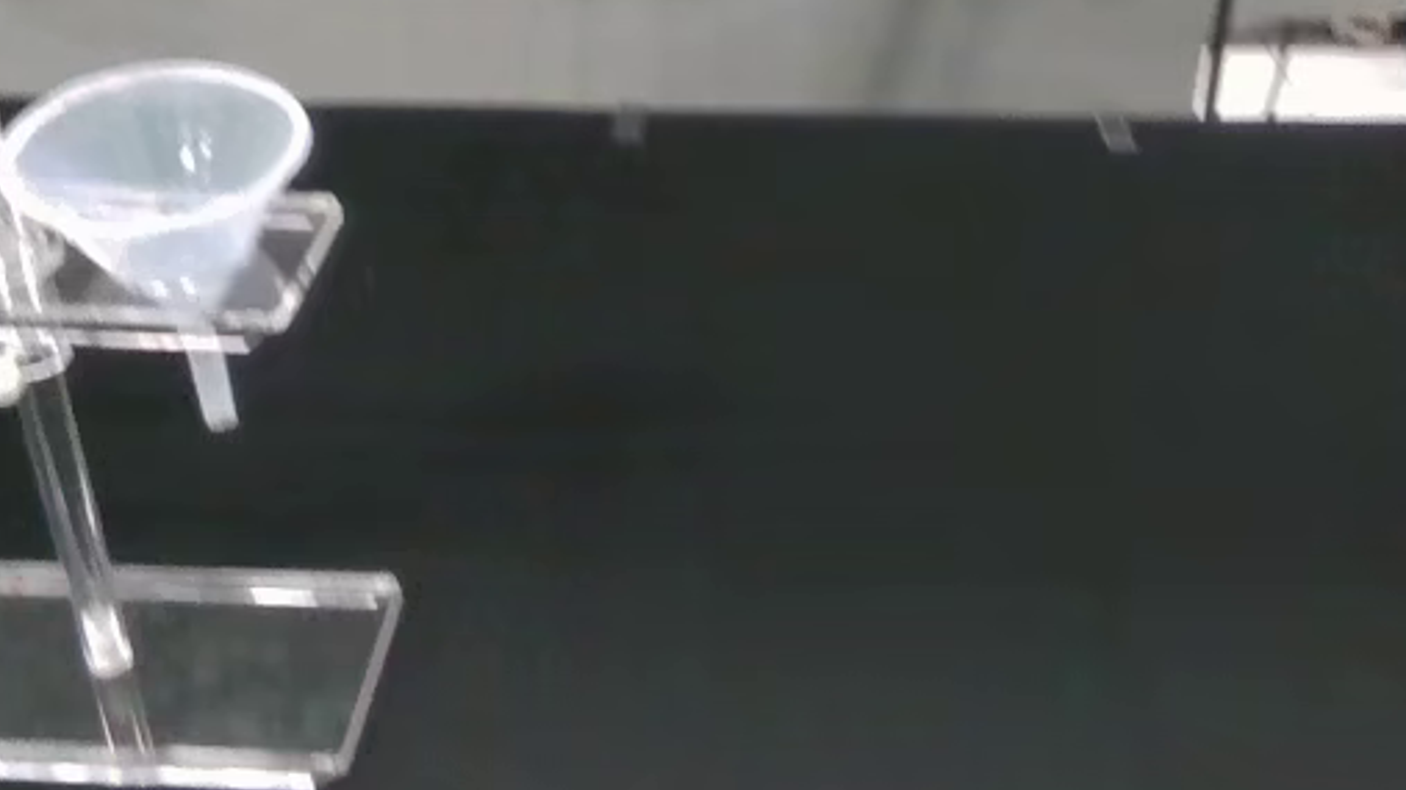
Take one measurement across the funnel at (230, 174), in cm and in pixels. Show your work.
Physical span ≈ 7.5 cm
Edges: (115, 279), (302, 111)
Apparent span = sqrt((302 - 115)^2 + (279 - 111)^2) = 251 px
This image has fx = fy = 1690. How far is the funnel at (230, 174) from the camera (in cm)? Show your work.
Distance from the camera = focal length * physical span / apparent span = 1690 * 7.5 / 251 = 50.5 cm
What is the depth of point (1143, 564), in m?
0.706
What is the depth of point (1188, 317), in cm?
86.5
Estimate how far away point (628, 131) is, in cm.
101.8
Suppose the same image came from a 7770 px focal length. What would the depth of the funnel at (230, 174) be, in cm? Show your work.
Distance from the camera = focal length * physical span / apparent span = 7770 * 7.5 / 251 = 232.2 cm
